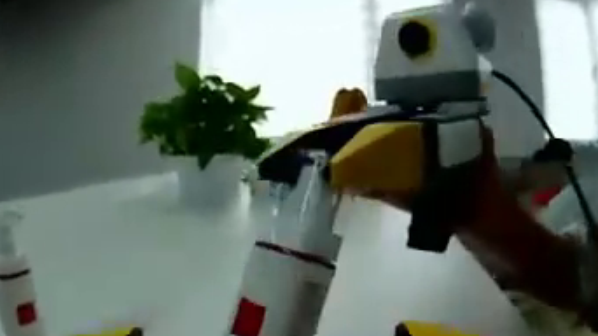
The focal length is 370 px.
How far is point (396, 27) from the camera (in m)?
0.222
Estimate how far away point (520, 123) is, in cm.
201.8
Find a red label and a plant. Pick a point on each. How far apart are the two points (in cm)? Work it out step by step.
Red label: at (250, 314), depth ≈ 12.4 cm
Plant: at (208, 119), depth ≈ 95.9 cm
Difference in the image plane ≈ 20.6 cm
Depth difference = 95.9 - 12.4 = 83.5 cm
Distance = √(difference in the image plane² + depth difference²) = √(20.6² + 83.5²) = 86.0 cm
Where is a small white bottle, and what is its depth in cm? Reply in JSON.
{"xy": [14, 286], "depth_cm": 20.8}
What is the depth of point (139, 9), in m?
2.700
